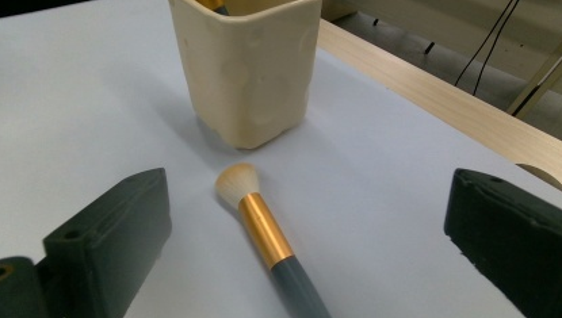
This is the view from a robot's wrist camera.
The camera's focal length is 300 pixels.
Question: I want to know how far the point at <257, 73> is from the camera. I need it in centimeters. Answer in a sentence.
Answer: Along the camera's viewing axis, the point at <257, 73> is 18.3 centimeters out.

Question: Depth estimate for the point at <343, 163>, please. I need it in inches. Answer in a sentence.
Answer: In this image, the depth of the point at <343, 163> is roughly 9.2 inches.

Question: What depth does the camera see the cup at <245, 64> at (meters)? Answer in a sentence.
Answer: Measured from the camera, the cup at <245, 64> is 0.174 meters away.

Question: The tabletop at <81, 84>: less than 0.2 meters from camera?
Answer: No

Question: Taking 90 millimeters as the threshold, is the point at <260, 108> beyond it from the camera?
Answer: Yes

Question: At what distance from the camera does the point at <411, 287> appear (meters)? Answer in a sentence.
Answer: The point at <411, 287> has a depth from the camera of 0.172 meters.

